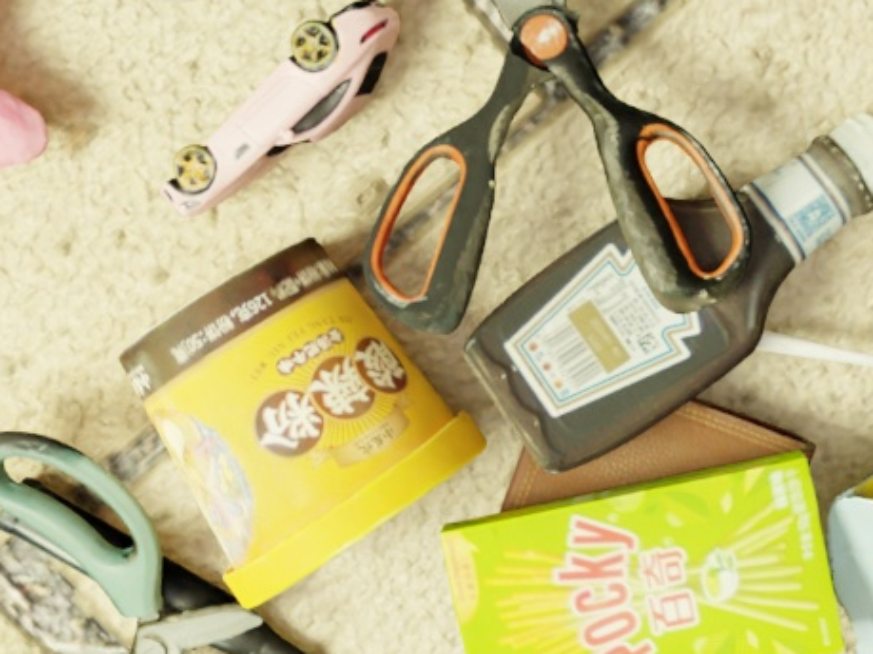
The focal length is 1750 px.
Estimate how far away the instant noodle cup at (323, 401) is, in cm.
71.6
